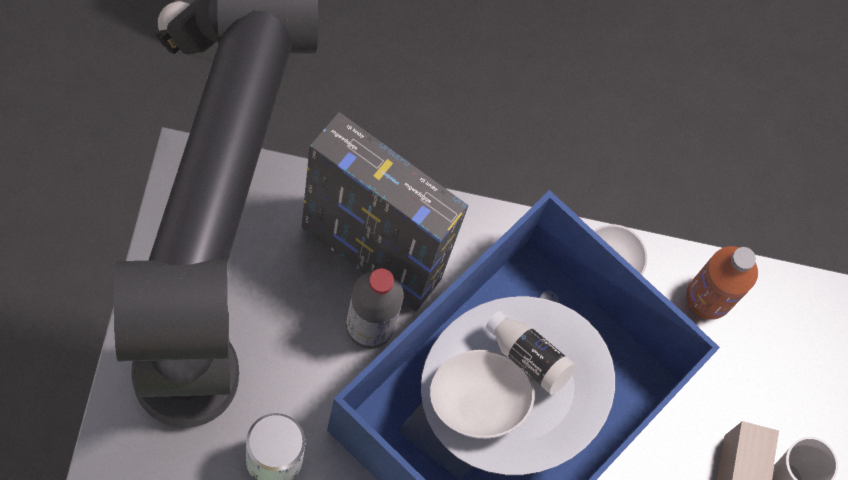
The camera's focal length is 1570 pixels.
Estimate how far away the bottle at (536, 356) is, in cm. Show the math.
True size ≈ 12.7 cm
Edges: (491, 317), (566, 382)
Size in the image = sqrt((566 - 491)^2 + (382 - 317)^2) = 99 px
Depth = focal length * true size / size in the image = 1570 * 12.7 / 99 = 201.4 cm
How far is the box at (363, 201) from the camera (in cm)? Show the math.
True size ≈ 23.2 cm
Edges: (308, 161), (447, 262)
Size in the image = sqrt((447 - 308)^2 + (262 - 161)^2) = 172 px
Depth = focal length * true size / size in the image = 1570 * 23.2 / 172 = 211.8 cm
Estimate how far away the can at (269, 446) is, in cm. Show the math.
True size ≈ 7.2 cm
Edges: (246, 446), (304, 446)
Size in the image = 304 - 246 = 58 px
Depth = focal length * true size / size in the image = 1570 * 7.2 / 58 = 194.9 cm
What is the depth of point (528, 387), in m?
2.006
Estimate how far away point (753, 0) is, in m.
3.410
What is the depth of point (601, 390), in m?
2.001
